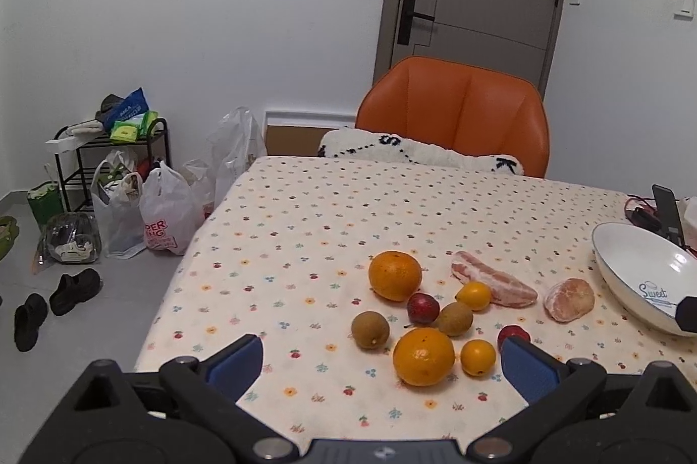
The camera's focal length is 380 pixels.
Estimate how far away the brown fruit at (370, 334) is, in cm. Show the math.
Physical span ≈ 2.6 cm
Opposite edges: (370, 311), (370, 349)
Span in pixels = 349 - 311 = 38 px
Distance = focal length × physical span / span in pixels = 380 × 2.6 / 38 = 26.0 cm
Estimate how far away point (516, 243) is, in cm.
41.6
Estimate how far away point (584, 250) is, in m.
0.425
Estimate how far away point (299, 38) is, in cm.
146.0
